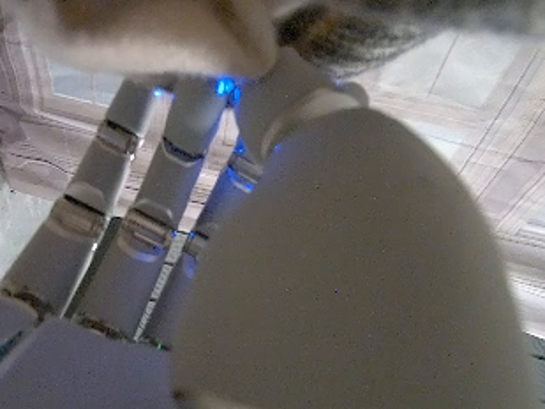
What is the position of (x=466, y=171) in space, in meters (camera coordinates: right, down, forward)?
(0.306, -0.044, 0.731)

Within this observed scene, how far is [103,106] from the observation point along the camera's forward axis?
28.09 inches

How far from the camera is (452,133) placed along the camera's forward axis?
0.69 m

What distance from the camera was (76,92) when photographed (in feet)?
2.31

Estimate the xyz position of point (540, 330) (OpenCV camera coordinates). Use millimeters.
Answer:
(530, 244, 902)

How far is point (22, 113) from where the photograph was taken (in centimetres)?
74.1

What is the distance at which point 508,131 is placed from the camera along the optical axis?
683 millimetres

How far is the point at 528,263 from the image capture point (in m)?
0.82

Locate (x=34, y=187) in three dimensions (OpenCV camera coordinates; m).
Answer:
(-0.565, -0.040, 0.850)

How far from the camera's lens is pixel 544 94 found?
651 millimetres

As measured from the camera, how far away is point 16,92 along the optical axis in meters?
0.72

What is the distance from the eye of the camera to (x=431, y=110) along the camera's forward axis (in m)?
0.67
